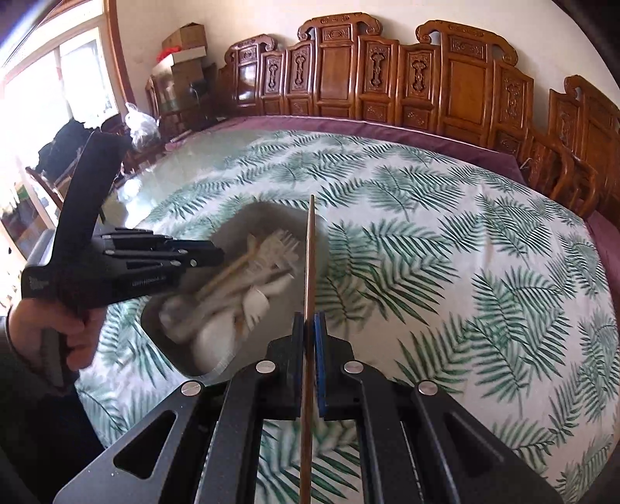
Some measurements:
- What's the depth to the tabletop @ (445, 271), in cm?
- 25.4 cm
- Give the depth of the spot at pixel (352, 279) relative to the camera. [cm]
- 26.4 cm
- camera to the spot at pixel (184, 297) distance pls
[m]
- 0.237 m
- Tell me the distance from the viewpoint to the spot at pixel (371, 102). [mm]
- 1015 mm
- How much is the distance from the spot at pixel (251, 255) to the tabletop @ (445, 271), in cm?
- 24.0 cm
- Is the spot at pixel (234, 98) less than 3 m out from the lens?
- Yes
